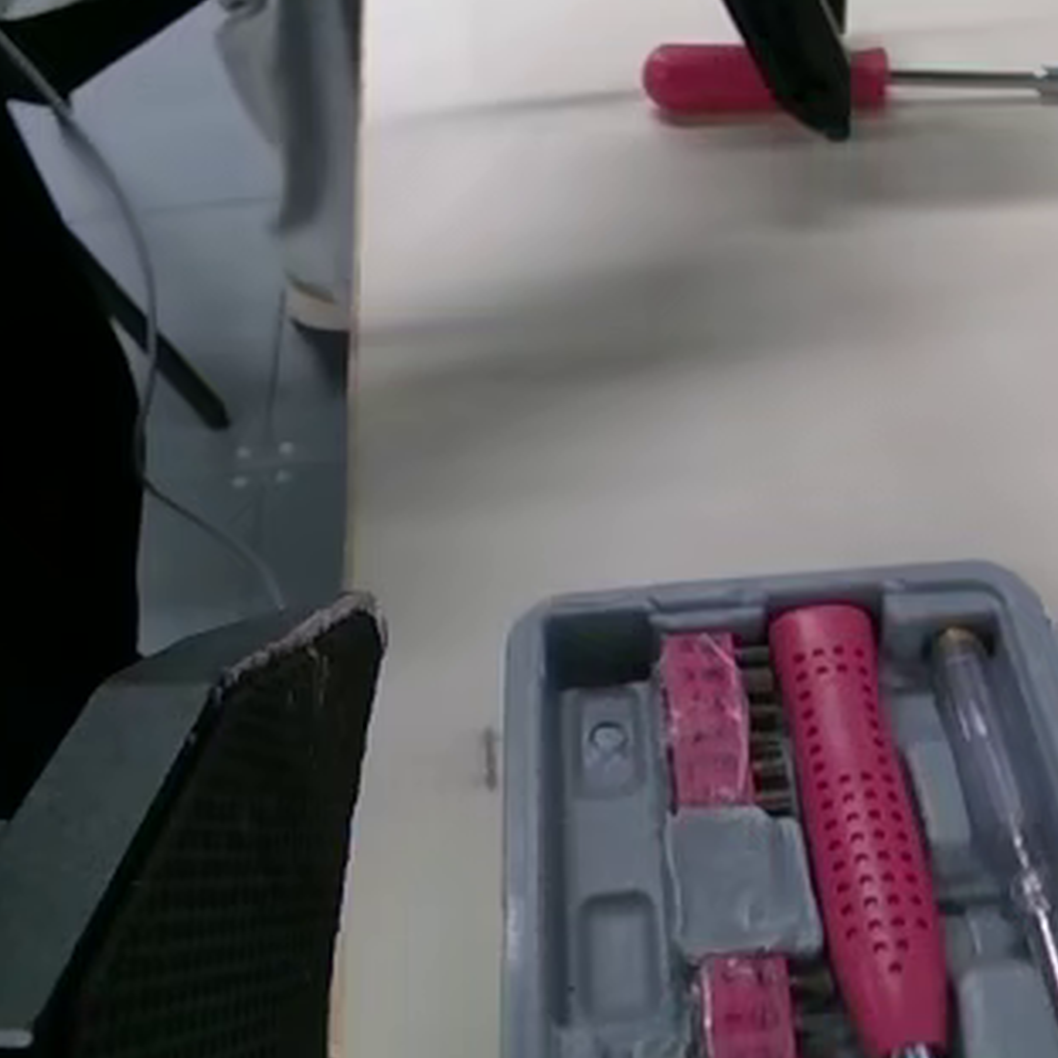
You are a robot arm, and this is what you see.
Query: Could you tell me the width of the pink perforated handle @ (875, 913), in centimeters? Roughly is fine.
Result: 2 centimeters.
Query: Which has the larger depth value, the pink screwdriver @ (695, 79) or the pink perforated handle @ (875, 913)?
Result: The pink screwdriver.
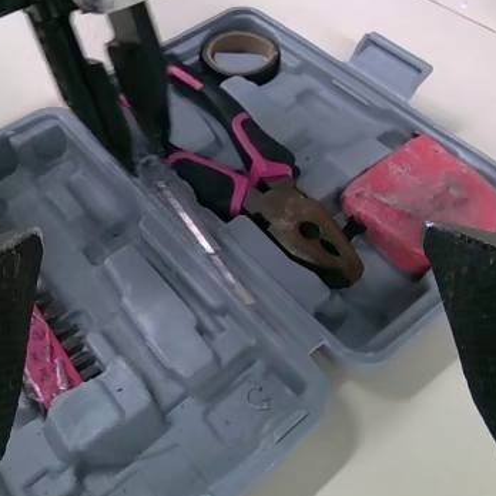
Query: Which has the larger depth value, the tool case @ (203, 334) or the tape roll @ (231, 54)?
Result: The tape roll.
